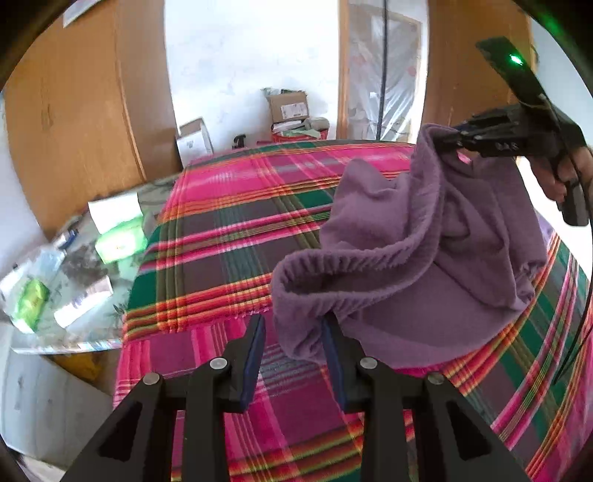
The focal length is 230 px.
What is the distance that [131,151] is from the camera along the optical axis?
60.2 cm

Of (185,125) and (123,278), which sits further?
(185,125)

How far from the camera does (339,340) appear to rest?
0.307 feet

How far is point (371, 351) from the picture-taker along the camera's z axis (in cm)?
13.5

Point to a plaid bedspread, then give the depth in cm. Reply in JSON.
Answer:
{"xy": [237, 237], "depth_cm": 21.7}

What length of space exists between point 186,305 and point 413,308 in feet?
0.578

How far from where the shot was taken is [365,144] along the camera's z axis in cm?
43.8

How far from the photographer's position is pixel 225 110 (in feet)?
3.375

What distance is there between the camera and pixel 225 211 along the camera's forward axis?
25.0 cm

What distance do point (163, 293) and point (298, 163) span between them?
0.284 m

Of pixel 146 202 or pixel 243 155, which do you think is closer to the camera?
pixel 243 155

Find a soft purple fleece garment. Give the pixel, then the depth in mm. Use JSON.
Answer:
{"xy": [426, 260], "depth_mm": 138}

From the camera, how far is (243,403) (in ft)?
0.210

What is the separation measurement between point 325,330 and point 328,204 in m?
0.185

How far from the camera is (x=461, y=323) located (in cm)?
14.2

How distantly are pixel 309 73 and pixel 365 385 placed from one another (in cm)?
138.9

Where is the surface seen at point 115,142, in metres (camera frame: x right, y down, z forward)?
(-0.653, -0.429, 0.550)

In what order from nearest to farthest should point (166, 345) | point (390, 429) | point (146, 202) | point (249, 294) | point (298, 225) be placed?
point (390, 429) < point (166, 345) < point (249, 294) < point (298, 225) < point (146, 202)

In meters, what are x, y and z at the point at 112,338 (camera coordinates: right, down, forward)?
(-0.287, 0.123, 0.258)
